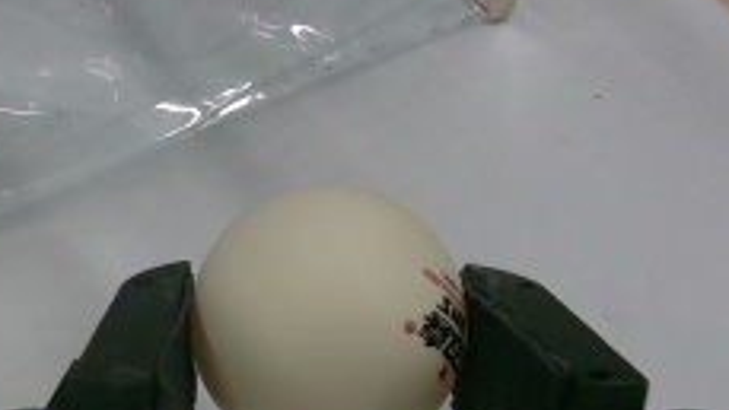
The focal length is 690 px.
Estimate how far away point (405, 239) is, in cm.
8.2
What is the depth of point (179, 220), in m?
0.189
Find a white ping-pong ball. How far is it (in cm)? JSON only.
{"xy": [326, 325], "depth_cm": 7.6}
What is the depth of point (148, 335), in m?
0.078
